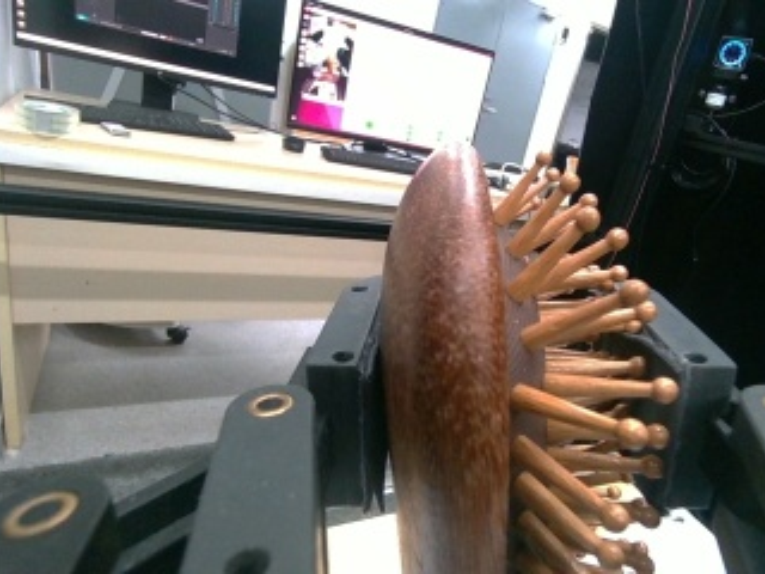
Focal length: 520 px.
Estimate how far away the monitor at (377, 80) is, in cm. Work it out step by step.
Real span ≈ 60.1 cm
Edge pixels: (294, 62), (481, 103)
Apparent span = √((481 - 294)² + (103 - 62)²) = 191 px
Depth = focal length · real span / apparent span = 520 · 60.1 / 191 = 163.6 cm
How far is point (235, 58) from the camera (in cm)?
140.9
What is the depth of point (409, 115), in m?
1.65
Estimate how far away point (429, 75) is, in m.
1.61
